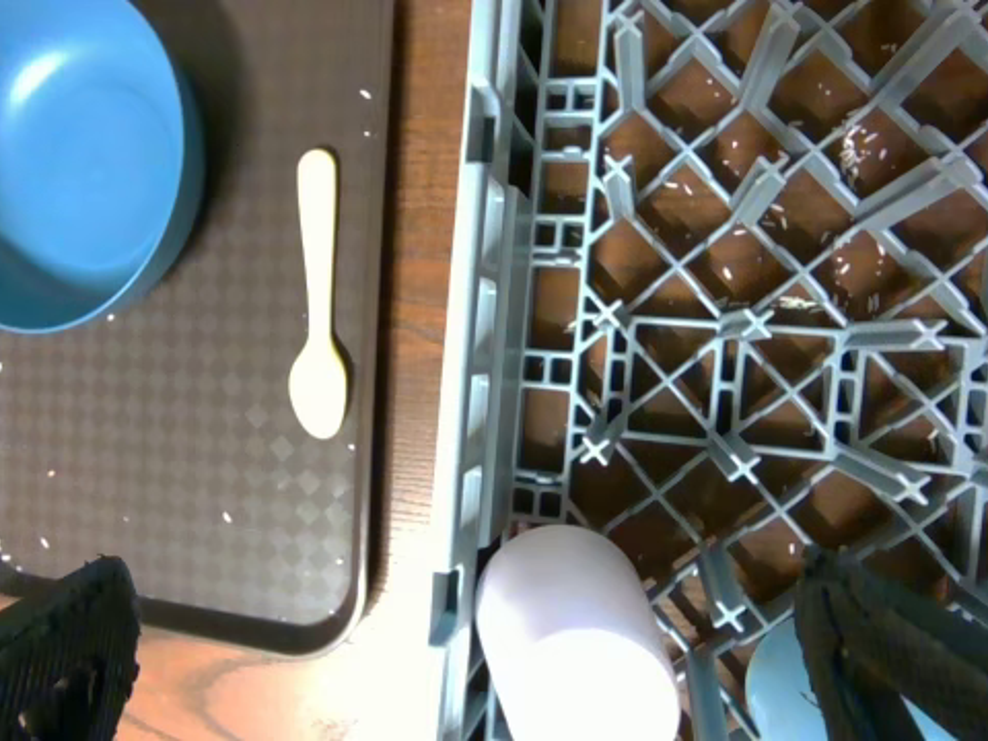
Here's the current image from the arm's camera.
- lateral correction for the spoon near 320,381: left
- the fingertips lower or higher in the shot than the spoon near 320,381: lower
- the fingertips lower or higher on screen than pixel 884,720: higher
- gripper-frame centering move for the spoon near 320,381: 7.6 cm to the left, then 9.1 cm down
